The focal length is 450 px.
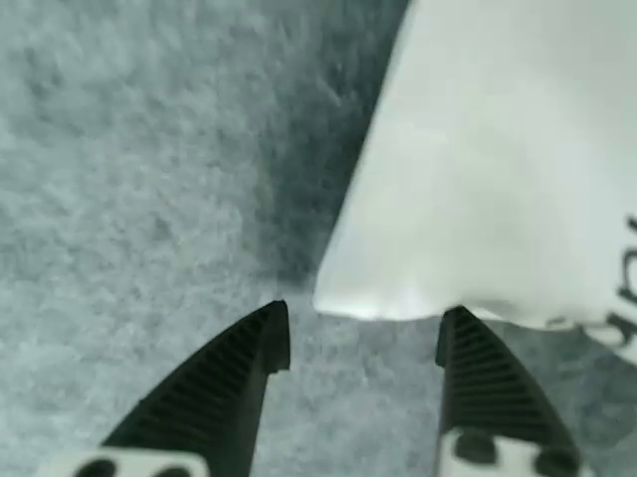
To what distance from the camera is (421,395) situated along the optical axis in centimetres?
15.6

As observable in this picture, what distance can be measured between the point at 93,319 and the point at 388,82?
0.108m

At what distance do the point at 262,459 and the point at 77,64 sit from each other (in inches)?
5.58

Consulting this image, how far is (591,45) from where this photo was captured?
0.105m

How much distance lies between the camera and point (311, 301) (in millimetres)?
136

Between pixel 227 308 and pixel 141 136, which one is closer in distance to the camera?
pixel 141 136

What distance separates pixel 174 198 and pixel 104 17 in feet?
0.143

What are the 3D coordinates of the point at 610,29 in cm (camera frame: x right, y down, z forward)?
(6.8, -4.9, 10.4)

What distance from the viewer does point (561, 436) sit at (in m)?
0.077

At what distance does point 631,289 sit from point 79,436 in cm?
18.7

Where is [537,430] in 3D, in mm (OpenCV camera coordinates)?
(39, 33, 79)

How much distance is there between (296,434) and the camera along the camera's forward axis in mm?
162

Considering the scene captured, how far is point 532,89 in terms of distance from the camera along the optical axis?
0.110 metres

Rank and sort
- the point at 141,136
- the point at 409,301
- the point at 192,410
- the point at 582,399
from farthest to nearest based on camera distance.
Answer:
the point at 582,399, the point at 409,301, the point at 141,136, the point at 192,410

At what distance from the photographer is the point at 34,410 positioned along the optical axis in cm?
15.1

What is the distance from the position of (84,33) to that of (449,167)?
0.296 ft

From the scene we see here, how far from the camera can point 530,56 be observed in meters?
0.106

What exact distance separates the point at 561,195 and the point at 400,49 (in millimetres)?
57

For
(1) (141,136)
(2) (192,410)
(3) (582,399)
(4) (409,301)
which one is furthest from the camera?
(3) (582,399)

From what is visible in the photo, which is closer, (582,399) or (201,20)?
(201,20)

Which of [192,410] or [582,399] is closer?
[192,410]

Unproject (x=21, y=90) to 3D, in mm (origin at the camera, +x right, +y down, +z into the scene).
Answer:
(-69, -35, 104)

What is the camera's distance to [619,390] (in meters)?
0.158
